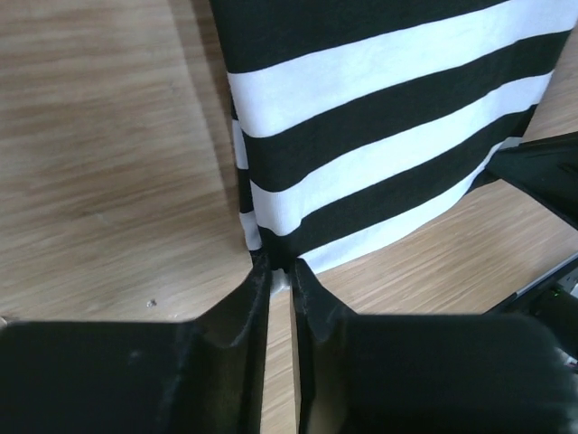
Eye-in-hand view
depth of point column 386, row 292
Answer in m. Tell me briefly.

The camera is 0.241 m from point column 386, row 292.

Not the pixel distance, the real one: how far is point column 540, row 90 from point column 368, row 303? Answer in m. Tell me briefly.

approx 0.159 m

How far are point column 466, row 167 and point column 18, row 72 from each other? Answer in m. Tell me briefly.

Roughly 0.200 m.

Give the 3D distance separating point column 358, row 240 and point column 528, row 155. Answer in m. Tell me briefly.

Roughly 0.118 m.

